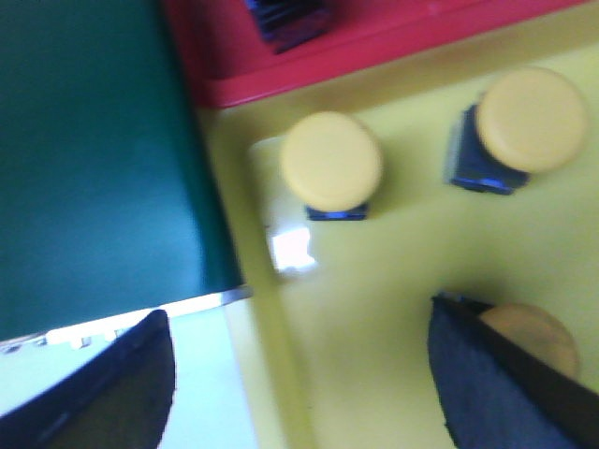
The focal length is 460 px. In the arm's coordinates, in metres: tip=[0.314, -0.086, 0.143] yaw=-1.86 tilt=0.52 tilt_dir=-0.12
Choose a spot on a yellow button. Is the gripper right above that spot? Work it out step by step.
Yellow button: at (531, 114)
Spot straight below the gripper: (330, 310)
Offset right in the image ≈ 0.077 m
Offset up in the image ≈ 0.072 m
Image right, in the arm's axes = (cos(yaw), sin(yaw)) = (cos(-1.86), sin(-1.86)) = (-0.285, -0.958)
Image up, in the arm's axes = (-sin(yaw), cos(yaw)) = (0.958, -0.285)
Move = offset right · image right + offset up · image up = 0.077 · (-0.285, -0.958) + 0.072 · (0.958, -0.285) = (0.047, -0.094) m
New position = tip + move = (0.314, -0.086) + (0.047, -0.094) = (0.361, -0.180) m
Distance to move = √(0.047² + (-0.094)²) = 0.105 m
Lined up (within 0.02 m)? 0.105 ≥ 0.02, so no
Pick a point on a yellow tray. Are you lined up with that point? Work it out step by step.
Yellow tray: at (329, 334)
Spot straight below the gripper: (330, 310)
Offset right in the image ≈ -0.001 m
Offset up in the image ≈ -0.013 m
Image right, in the arm's axes = (cos(yaw), sin(yaw)) = (cos(-1.86), sin(-1.86)) = (-0.285, -0.958)
Image up, in the arm's axes = (-sin(yaw), cos(yaw)) = (0.958, -0.285)
Move = offset right · image right + offset up · image up = -0.001 · (-0.285, -0.958) + (-0.013) · (0.958, -0.285) = (-0.012, 0.005) m
New position = tip + move = (0.314, -0.086) + (-0.012, 0.005) = (0.302, -0.081) m
Distance to move = √((-0.012)² + 0.005²) = 0.013 m
Lined up (within 0.02 m)? 0.013 < 0.02, so yes
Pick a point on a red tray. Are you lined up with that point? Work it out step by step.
Red tray: at (231, 69)
Spot straight below the gripper: (330, 310)
Offset right in the image ≈ -0.049 m
Offset up in the image ≈ 0.130 m
Image right, in the arm's axes = (cos(yaw), sin(yaw)) = (cos(-1.86), sin(-1.86)) = (-0.285, -0.958)
Image up, in the arm's axes = (-sin(yaw), cos(yaw)) = (0.958, -0.285)
Move = offset right · image right + offset up · image up = -0.049 · (-0.285, -0.958) + 0.130 · (0.958, -0.285) = (0.139, 0.010) m
New position = tip + move = (0.314, -0.086) + (0.139, 0.010) = (0.453, -0.076) m
Distance to move = √(0.139² + 0.010²) = 0.139 m
Lined up (within 0.02 m)? 0.139 ≥ 0.02, so no
